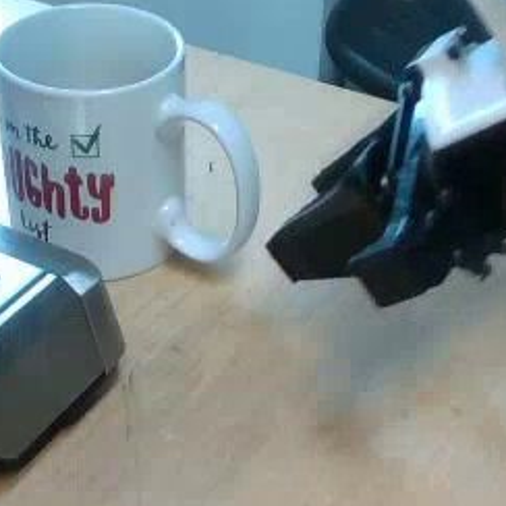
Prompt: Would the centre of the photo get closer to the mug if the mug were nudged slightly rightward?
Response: yes

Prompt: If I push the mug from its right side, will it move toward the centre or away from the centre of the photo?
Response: away from the centre

